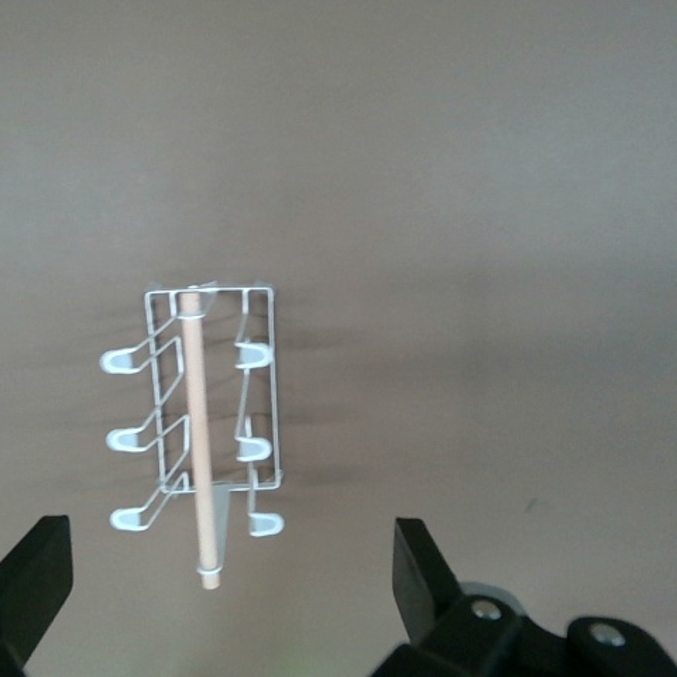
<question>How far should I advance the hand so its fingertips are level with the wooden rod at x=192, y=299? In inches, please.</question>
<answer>Around 9.9 inches to go.</answer>
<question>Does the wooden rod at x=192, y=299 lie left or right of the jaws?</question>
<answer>The answer is left.</answer>
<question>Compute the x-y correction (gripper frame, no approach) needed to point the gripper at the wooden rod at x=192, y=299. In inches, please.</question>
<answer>Move 1.8 inches left and 2.9 inches up.</answer>
